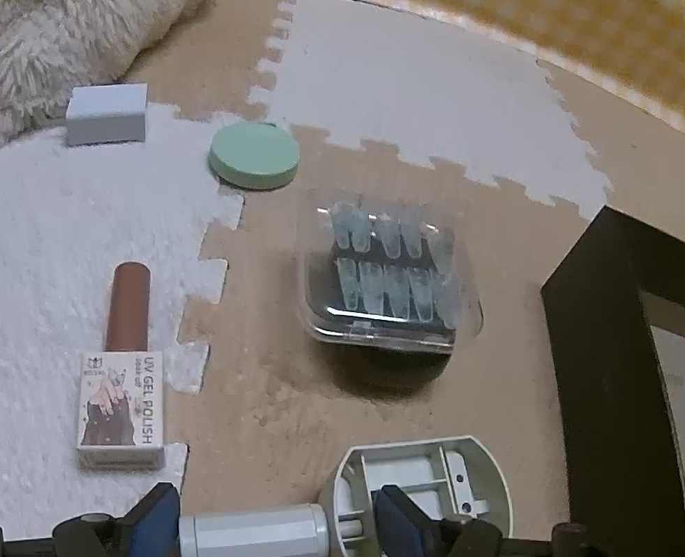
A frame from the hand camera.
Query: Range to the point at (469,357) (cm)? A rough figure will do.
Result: 24 cm.
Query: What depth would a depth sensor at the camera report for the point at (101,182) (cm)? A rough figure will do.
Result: 26 cm.
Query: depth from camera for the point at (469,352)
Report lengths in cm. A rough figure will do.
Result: 24 cm.
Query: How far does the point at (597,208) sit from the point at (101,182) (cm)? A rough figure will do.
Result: 34 cm.
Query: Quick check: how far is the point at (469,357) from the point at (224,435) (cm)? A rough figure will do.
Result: 12 cm.
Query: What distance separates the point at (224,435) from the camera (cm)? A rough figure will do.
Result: 19 cm.
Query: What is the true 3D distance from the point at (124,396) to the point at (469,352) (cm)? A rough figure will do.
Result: 16 cm.
